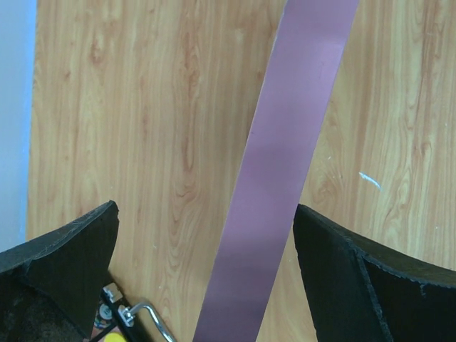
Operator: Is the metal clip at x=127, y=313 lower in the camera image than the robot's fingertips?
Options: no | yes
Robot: yes
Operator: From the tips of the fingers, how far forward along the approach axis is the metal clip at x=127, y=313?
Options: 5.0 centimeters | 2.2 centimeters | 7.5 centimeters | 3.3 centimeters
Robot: 5.0 centimeters
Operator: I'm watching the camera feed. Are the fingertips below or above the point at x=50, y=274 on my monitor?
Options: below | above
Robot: above
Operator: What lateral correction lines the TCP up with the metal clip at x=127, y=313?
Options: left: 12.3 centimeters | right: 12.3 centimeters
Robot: left: 12.3 centimeters
